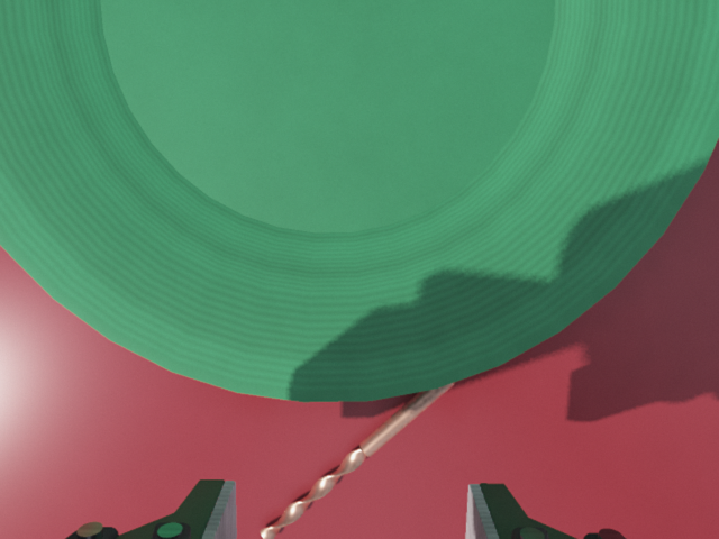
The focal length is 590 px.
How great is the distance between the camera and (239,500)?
172mm

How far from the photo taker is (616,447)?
0.556ft

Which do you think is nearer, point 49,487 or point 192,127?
point 192,127

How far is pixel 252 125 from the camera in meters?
0.15

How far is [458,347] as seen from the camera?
0.488 feet

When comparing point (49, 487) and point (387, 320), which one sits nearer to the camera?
point (387, 320)

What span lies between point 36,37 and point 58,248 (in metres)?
0.05

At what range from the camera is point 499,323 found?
0.486ft

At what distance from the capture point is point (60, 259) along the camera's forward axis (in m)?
0.14

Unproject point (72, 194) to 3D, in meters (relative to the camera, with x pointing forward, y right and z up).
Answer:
(0.145, -0.071, 0.018)

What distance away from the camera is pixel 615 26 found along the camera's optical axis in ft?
0.46

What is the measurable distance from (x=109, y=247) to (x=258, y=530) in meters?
0.09

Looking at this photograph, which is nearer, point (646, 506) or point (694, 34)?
point (694, 34)

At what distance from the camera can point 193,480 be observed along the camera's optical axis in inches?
6.73

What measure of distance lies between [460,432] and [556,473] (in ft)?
0.10

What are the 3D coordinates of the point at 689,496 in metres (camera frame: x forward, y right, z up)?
(0.172, 0.097, -0.067)

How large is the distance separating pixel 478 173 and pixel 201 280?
0.249ft
